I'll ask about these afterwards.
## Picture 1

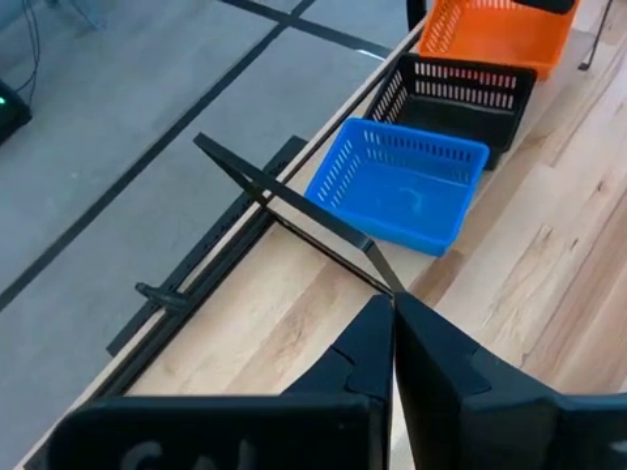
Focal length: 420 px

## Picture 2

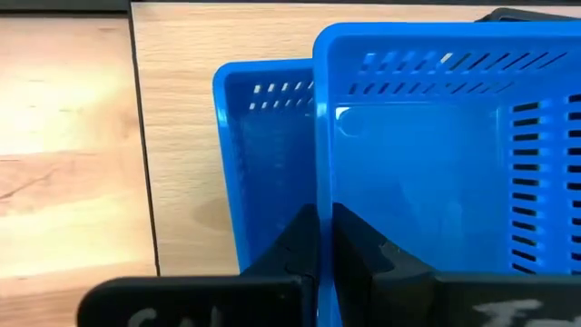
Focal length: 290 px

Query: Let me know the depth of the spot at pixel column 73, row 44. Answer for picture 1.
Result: 2.751 m
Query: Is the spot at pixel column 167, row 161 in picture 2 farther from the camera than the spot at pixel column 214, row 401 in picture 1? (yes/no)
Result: Yes
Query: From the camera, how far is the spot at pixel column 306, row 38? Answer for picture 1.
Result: 2.125 m
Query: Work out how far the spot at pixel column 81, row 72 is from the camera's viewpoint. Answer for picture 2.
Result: 0.211 m
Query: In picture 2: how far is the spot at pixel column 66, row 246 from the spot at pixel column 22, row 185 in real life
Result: 0.053 m
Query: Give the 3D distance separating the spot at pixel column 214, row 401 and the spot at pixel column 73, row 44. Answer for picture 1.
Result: 3.314 m
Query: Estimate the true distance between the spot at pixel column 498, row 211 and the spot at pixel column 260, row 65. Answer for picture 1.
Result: 1.905 m
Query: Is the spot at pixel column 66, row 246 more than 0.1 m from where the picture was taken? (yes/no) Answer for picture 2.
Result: Yes
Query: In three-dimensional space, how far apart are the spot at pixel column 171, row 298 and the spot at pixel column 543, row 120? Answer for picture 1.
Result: 0.494 m
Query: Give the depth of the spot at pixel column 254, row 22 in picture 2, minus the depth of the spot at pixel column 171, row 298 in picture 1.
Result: -0.296 m
